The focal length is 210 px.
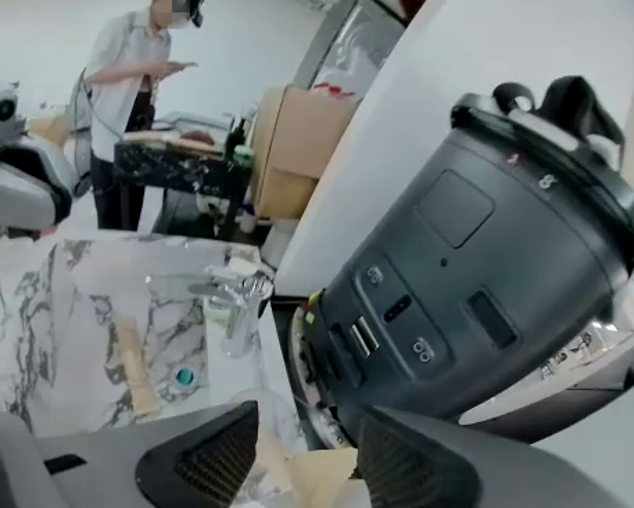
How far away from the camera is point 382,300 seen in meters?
0.52

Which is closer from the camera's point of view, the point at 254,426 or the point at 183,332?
the point at 254,426

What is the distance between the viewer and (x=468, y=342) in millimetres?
336

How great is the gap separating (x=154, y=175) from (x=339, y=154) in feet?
2.10

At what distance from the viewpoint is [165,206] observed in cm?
129.3

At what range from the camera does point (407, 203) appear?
1.720ft

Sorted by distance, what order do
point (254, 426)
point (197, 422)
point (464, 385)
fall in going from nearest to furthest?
point (197, 422)
point (254, 426)
point (464, 385)

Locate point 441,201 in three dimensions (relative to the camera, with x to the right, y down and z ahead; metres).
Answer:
(0.273, -0.123, 0.434)

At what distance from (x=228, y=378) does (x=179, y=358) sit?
181mm

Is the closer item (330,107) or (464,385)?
(464,385)

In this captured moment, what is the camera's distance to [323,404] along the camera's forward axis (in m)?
0.62

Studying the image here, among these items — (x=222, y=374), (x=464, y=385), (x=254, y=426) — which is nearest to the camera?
(x=254, y=426)

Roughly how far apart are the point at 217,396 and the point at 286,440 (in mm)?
119

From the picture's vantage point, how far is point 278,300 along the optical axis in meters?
0.95

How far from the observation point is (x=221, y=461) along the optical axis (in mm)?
49

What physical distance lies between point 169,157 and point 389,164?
0.74 metres

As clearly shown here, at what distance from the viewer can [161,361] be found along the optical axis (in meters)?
0.33

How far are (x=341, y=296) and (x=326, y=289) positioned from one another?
14.3cm

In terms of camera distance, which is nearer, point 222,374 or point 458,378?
point 222,374

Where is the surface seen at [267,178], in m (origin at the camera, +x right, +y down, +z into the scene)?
(-0.174, -0.272, 0.737)

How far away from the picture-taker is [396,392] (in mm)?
436

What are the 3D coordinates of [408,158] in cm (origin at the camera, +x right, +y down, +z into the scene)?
(31.0, -33.5, 68.9)

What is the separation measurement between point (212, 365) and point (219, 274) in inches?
6.50
